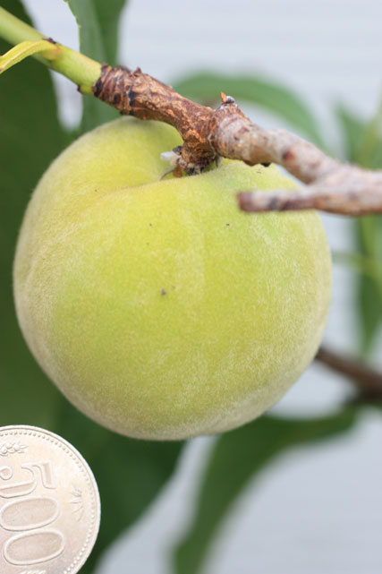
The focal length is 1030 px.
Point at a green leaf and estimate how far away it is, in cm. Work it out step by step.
Location: (253, 95)
Edge pixels: (176, 81), (314, 118)
Span in pixels = sqrt((314 - 176)**2 + (118 - 81)**2) = 143 px
Real span ~ 3.7 cm
Depth = focal length * real span / span in pixels = 1030 * 3.7 / 143 = 26.7 cm
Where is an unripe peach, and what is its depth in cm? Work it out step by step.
Location: (167, 287)
Edge pixels: (33, 193), (293, 379)
Span in pixels = sqrt((293 - 33)**2 + (379 - 193)**2) = 320 px
Real span ~ 5.2 cm
Depth = focal length * real span / span in pixels = 1030 * 5.2 / 320 = 16.7 cm
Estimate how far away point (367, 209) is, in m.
0.134
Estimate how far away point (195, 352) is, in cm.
16.5
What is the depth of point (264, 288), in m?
0.166
